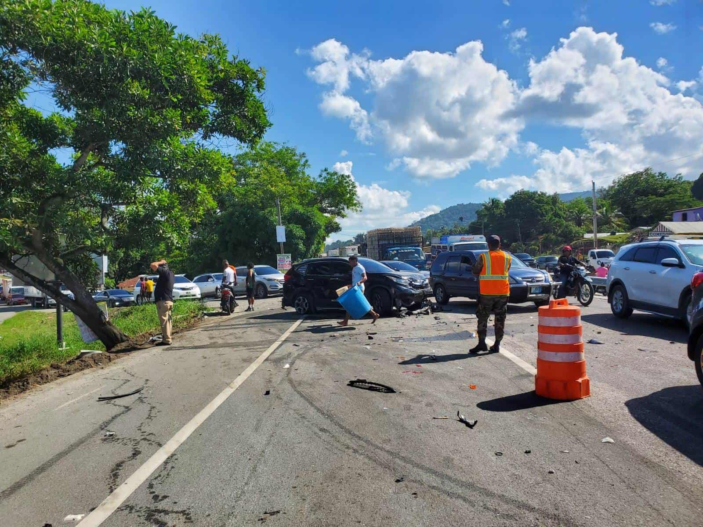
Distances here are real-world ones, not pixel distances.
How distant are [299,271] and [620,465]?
12912 millimetres

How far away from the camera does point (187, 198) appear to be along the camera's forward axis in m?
10.3

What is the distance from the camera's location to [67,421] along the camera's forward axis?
5.96 meters

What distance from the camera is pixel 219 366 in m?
8.72

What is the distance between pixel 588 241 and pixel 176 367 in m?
58.9

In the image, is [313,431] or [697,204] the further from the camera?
[697,204]

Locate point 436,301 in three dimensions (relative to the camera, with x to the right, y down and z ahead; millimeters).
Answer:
(3021, 1359, 17609)

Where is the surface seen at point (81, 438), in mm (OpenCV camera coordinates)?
(-2850, 1848, 5258)

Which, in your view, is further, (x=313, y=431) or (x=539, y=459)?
(x=313, y=431)

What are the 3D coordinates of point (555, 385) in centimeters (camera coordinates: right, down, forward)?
(230, 138, 562)

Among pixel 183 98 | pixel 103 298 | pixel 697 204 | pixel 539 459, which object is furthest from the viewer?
pixel 697 204

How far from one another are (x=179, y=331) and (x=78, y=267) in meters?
3.57

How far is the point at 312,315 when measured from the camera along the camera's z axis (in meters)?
15.9

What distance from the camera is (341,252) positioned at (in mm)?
42750

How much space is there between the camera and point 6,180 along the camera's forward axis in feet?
29.9

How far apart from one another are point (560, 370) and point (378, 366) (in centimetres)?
305

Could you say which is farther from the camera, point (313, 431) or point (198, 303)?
point (198, 303)

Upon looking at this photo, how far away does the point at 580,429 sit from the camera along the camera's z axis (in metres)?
4.70

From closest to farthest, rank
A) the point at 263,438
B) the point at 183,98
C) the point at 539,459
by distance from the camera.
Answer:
the point at 539,459, the point at 263,438, the point at 183,98

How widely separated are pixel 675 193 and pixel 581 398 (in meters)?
75.6

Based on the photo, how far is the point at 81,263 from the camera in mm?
11750

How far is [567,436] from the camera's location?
454 centimetres

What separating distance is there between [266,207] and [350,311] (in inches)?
1224
